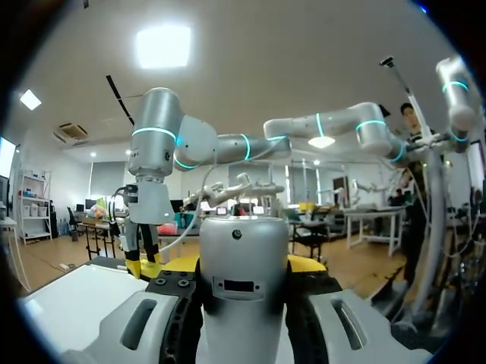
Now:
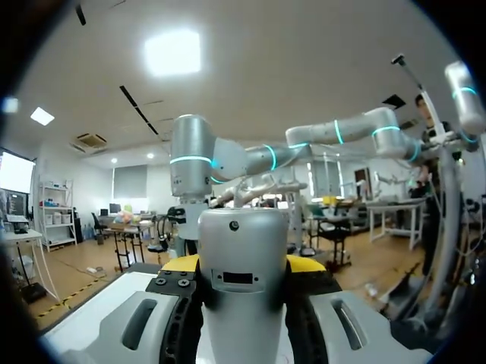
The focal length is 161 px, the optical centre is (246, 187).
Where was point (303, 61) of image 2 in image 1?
[290, 65]
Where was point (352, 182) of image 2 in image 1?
[330, 190]
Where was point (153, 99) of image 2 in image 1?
[138, 92]
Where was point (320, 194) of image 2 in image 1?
[296, 200]
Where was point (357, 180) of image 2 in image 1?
[335, 188]
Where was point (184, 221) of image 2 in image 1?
[135, 200]
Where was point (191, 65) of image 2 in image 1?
[179, 60]
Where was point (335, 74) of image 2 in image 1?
[321, 80]
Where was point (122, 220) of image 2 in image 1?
[94, 215]
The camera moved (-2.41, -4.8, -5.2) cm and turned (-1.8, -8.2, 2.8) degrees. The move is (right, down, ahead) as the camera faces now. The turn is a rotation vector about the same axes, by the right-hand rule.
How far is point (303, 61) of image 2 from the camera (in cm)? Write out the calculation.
Match in image 1: (290, 65)
Lens distortion: too large to triangulate
Estimated depth: about 148.4 cm
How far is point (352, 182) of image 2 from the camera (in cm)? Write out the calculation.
Match in image 1: (330, 190)
Lens distortion: too large to triangulate
Estimated depth: about 443.8 cm
